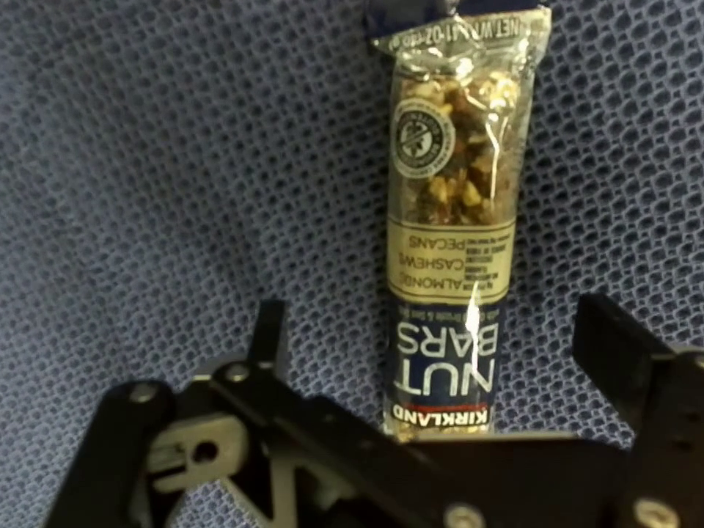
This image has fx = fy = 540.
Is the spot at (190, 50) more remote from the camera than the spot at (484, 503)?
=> Yes
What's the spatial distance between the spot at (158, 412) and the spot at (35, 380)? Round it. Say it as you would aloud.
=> Thirteen centimetres
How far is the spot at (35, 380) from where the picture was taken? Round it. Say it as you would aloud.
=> Twenty centimetres
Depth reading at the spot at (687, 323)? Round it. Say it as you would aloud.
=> Seventeen centimetres
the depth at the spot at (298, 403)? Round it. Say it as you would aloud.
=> Ten centimetres
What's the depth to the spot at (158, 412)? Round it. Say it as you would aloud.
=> Ten centimetres
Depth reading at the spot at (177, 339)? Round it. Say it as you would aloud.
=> Nineteen centimetres
